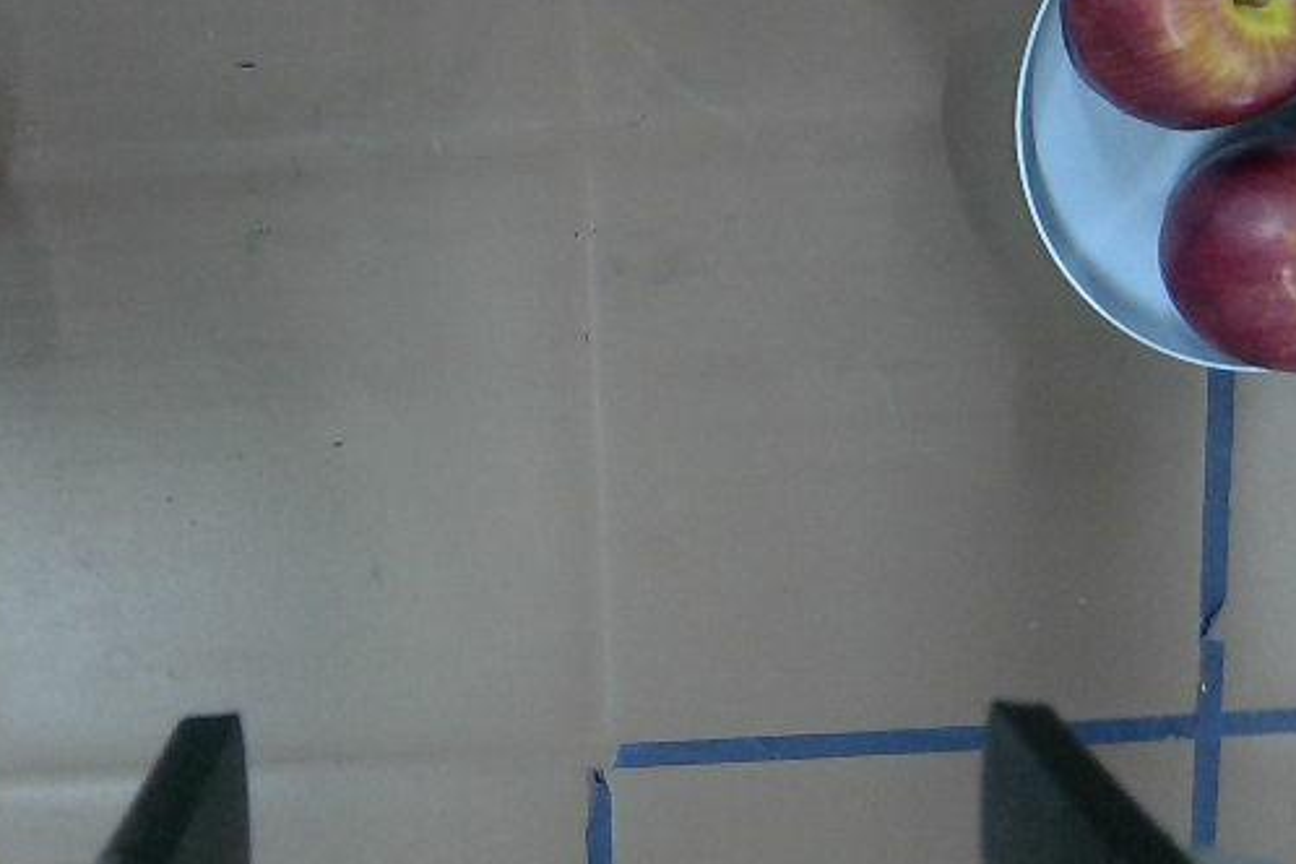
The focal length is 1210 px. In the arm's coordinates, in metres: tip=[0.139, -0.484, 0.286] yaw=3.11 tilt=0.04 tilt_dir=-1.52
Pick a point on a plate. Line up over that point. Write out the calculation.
Plate: at (1099, 170)
Going straight down, the gripper lands at: (556, 404)
Error right in the picture ≈ 0.195 m
Error up in the picture ≈ 0.081 m
Picture right, in the arm's axes = (cos(yaw), sin(yaw)) = (cos(3.11), sin(3.11)) = (-1.000, 0.032)
Picture up, in the arm's axes = (-sin(yaw), cos(yaw)) = (-0.032, -1.000)
Move = error right * picture right + error up * picture up = 0.195 * (-1.000, 0.032) + 0.081 * (-0.032, -1.000) = (-0.198, -0.075) m
New position = tip + move = (0.139, -0.484) + (-0.198, -0.075) = (-0.059, -0.559) m
Distance to move = sqrt((-0.198)^2 + (-0.075)^2) = 0.212 m
Lined up to begin with (within 0.02 m)? 0.212 >= 0.02, so no
